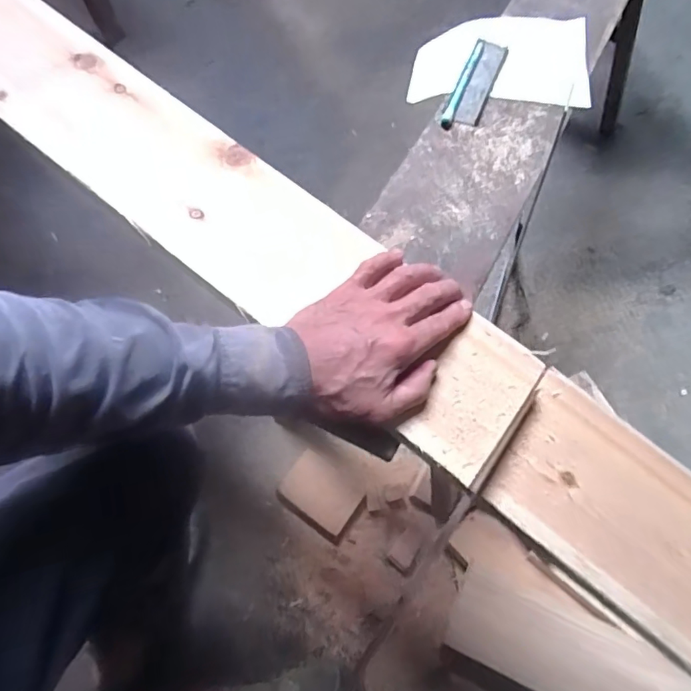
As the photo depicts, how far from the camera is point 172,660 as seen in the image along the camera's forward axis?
0.76m

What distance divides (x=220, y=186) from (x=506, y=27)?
0.45 meters

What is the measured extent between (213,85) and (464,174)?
3.153ft

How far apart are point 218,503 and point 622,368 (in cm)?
77.9

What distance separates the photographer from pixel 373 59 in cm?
123.6

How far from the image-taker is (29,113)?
490 mm

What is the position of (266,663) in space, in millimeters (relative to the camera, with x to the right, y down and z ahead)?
(-114, 462, 766)

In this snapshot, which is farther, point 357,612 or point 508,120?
point 357,612

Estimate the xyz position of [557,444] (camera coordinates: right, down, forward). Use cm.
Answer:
(16.5, 7.7, 41.3)

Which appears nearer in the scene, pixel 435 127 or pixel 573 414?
pixel 573 414

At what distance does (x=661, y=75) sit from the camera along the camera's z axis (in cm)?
133.3

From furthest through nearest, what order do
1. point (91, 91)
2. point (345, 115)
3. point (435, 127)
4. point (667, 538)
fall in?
point (345, 115), point (435, 127), point (91, 91), point (667, 538)

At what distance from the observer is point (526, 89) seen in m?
0.63

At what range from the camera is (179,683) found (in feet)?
2.44

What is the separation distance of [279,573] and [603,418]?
0.58m

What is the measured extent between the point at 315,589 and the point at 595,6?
0.91 m

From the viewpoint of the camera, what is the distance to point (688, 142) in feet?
4.16

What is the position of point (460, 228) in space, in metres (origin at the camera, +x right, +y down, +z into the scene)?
(0.113, -0.114, 0.516)

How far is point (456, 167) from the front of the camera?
0.55 m

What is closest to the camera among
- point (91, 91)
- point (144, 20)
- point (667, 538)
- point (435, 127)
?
point (667, 538)

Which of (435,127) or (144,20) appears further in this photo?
(144,20)

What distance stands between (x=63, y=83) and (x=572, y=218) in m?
0.99

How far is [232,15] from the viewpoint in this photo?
1.33 m
